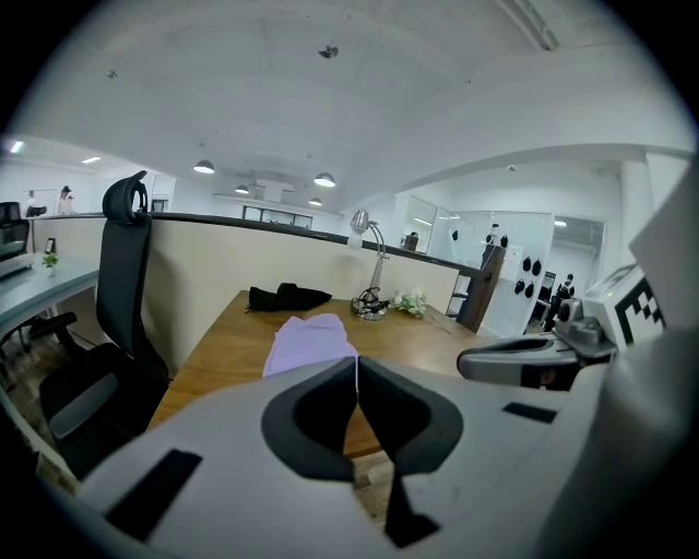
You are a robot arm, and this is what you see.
| sensor-to-spot at pixel (282,162) distance (centimeters) | 374.6 |
| camera distance difference the spot at pixel (433,275) vs the spot at pixel (301,248) (centimeters) | 24.7 |
| the spot at pixel (490,203) depth (centimeters) | 271.9 |
